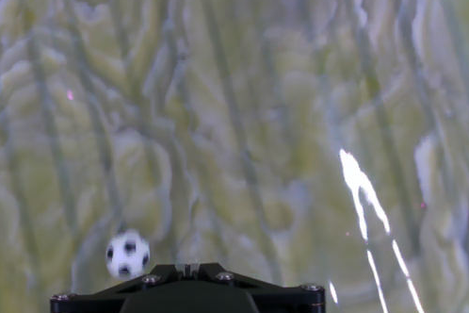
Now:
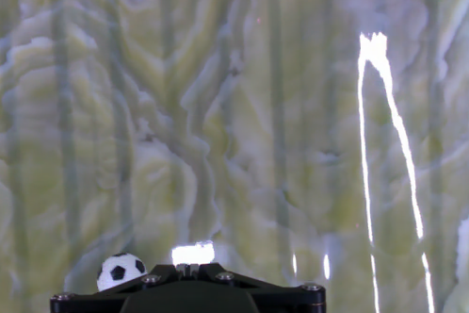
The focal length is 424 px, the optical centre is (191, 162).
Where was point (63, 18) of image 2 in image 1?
[36, 43]
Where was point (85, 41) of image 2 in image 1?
[56, 57]
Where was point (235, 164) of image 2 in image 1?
[199, 135]
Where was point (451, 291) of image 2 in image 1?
[423, 213]
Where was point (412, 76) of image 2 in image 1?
[336, 28]
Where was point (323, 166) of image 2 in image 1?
[276, 122]
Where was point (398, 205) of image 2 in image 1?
[352, 144]
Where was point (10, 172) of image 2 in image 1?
[12, 179]
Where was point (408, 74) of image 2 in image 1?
[332, 27]
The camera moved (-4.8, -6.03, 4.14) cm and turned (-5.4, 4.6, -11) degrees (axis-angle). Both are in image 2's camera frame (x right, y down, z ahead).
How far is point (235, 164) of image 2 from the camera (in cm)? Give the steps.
In image 1: (199, 135)
Lens distortion: small
With the camera's turn undone = (199, 135) rotated by (5.4, -4.6, 11) degrees = (174, 93)
Parallax in y = 93 − 164 = -71 px
Pixels from centre = 93 − 162 = -69 px
Depth = (focal length × move down − pixels from centre × move ahead) / parallax = (424 × (-6.03) − (-69) × 4.14) / (-71) = (-2556.72 − (-285.66)) / (-71) = -2271.06 / (-71) = 32.0 cm
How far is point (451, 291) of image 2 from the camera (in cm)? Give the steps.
In image 1: (423, 213)
Lens distortion: small
With the camera's turn undone = (423, 213) rotated by (5.4, -4.6, 11) degrees = (369, 210)
Parallax in x = 369 − 451 = -82 px
Pixels from centre = 369 − 191 = 178 px
Depth = (focal length × move right − pixels from centre × move ahead) / parallax = (424 × (-4.8) − 178 × 4.14) / (-82) = (-2035.2 − 736.92) / (-82) = -2772.12 / (-82) = 33.8 cm
